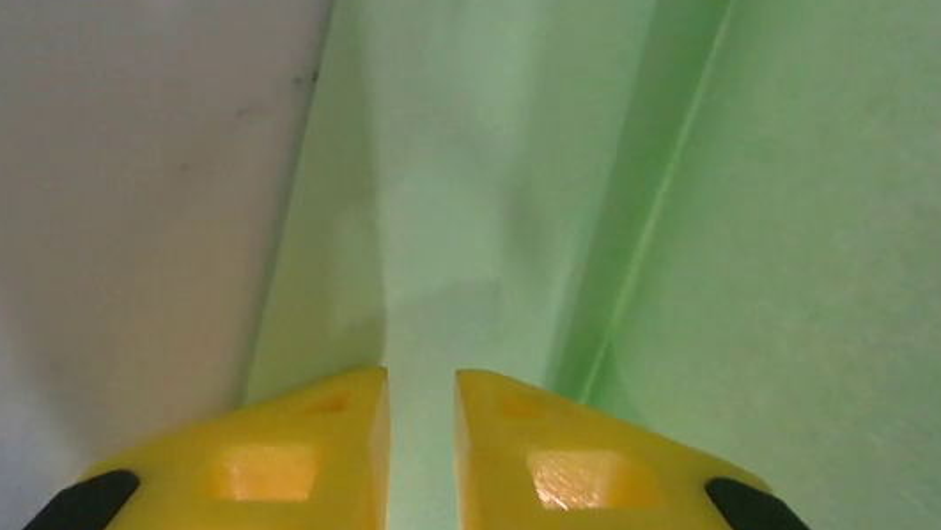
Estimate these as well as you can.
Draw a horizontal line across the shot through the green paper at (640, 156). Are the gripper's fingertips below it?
yep
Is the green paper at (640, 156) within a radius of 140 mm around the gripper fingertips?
yep
